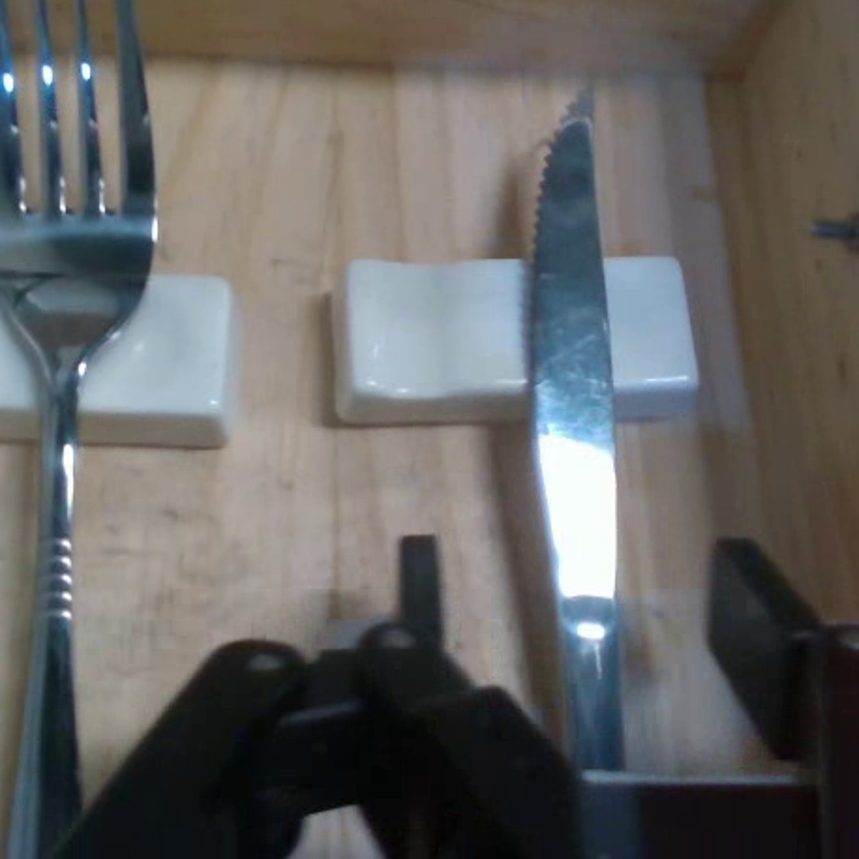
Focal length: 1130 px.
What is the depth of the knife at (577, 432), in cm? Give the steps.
Physical size ≈ 1.6 cm
Endpoints: (531, 434), (612, 431)
Apparent size = √((612 - 531)² + (434 - 431)²) = 81 px
Distance = focal length · physical size / apparent size = 1130 · 1.6 / 81 = 22.3 cm
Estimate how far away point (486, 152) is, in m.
0.272
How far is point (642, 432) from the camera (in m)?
0.249
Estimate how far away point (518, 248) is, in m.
0.264
